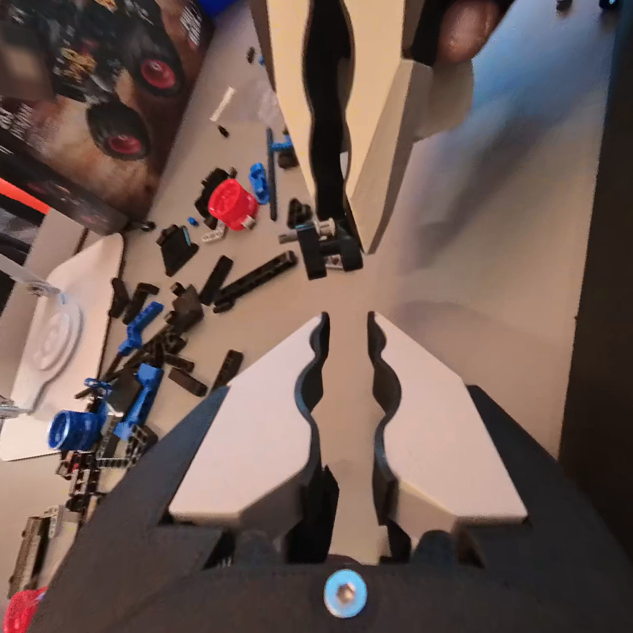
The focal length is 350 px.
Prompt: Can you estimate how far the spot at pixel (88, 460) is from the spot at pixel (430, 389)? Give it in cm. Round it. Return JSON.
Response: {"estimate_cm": 29}

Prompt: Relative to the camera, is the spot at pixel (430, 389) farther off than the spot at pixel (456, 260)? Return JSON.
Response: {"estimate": false}

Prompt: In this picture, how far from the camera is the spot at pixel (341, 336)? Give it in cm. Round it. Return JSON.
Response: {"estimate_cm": 19}

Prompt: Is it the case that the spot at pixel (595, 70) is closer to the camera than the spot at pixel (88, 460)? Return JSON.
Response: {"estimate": true}

